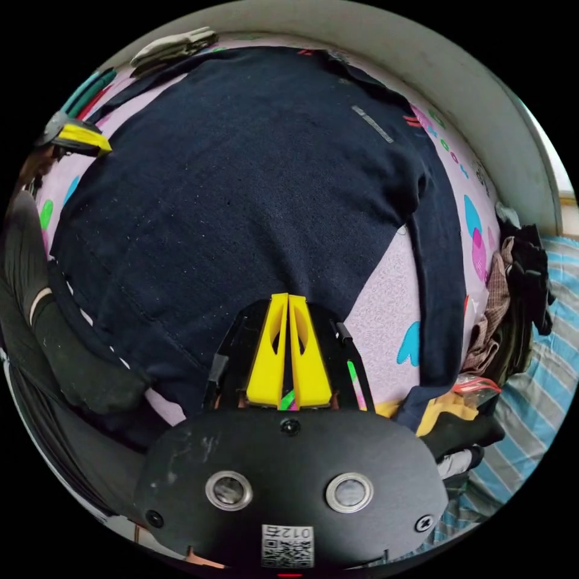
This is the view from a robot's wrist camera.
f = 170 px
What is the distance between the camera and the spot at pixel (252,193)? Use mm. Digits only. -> 188
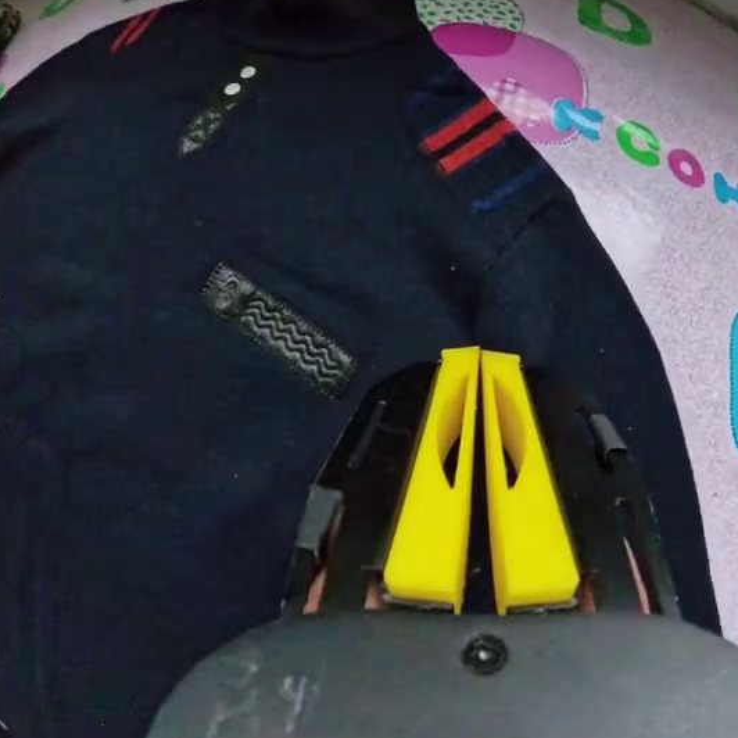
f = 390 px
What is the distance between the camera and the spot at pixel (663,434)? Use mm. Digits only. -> 212
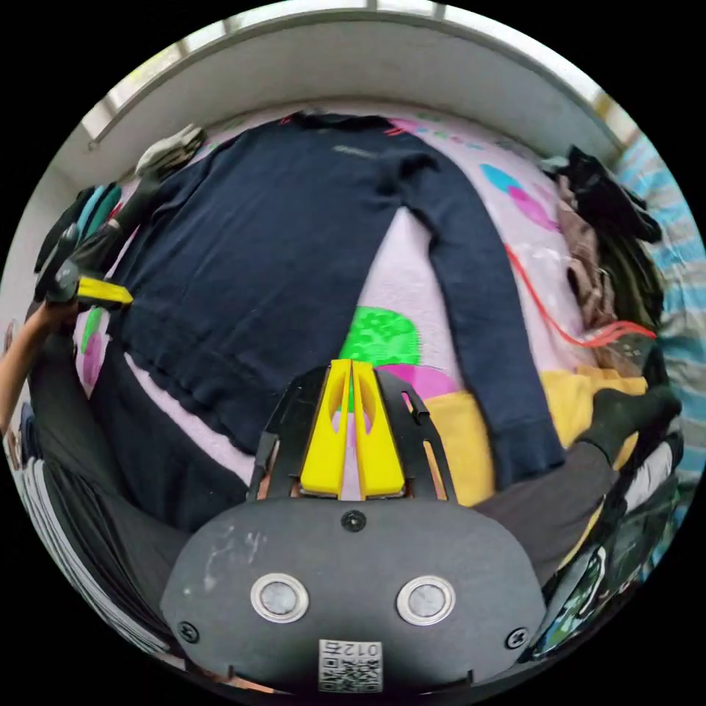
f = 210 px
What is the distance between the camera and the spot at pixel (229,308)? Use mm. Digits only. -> 274
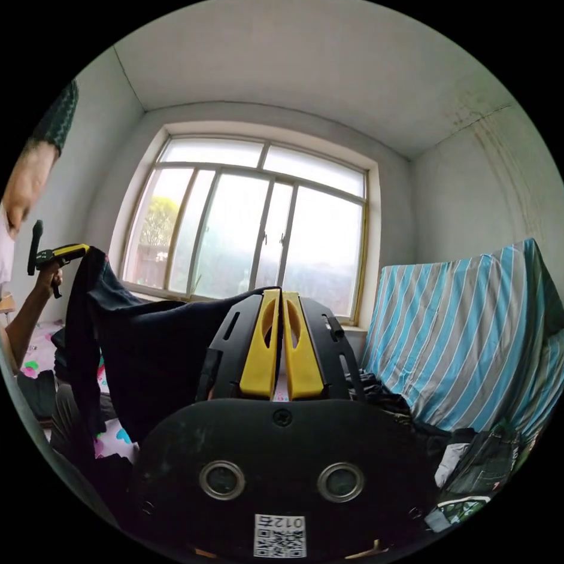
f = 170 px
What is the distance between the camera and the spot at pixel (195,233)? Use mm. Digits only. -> 1650
